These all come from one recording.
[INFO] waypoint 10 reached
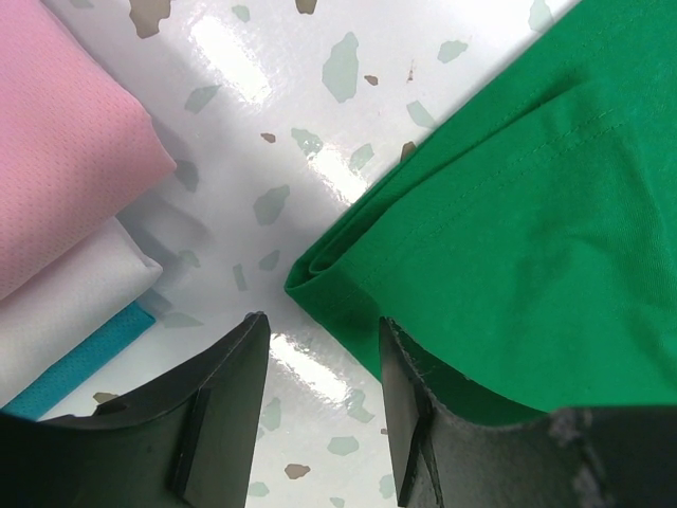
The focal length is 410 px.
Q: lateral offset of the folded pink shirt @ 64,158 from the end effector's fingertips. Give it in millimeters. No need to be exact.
53 millimeters to the left

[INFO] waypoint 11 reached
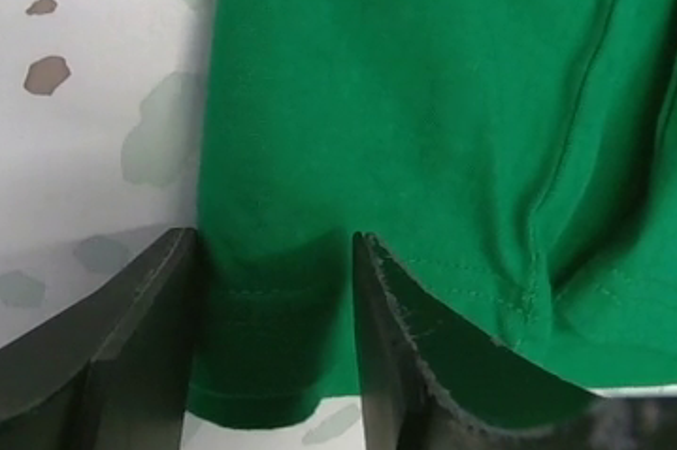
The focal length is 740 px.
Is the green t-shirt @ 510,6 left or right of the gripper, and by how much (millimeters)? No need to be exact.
55 millimeters to the right

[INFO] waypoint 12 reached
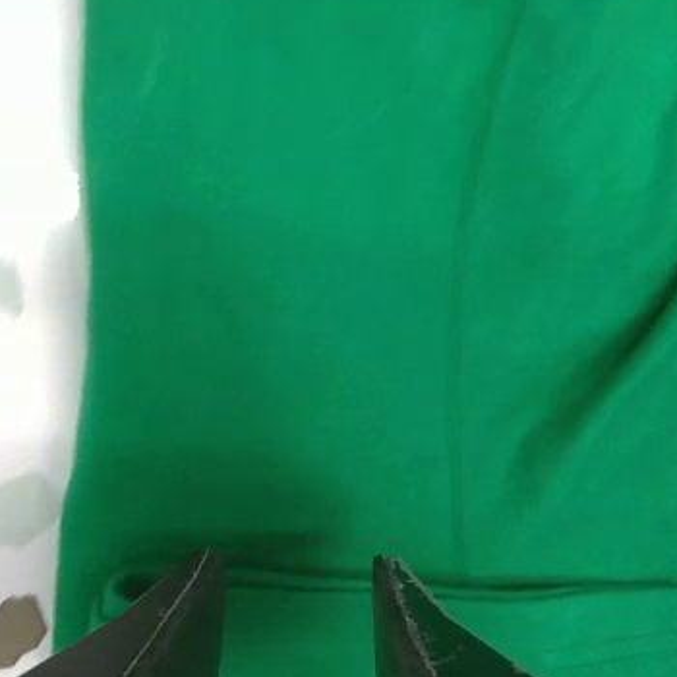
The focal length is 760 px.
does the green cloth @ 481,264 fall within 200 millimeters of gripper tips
Yep

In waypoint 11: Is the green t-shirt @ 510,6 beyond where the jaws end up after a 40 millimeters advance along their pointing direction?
Yep

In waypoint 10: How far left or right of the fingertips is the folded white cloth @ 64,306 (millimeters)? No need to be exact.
66 millimeters to the left

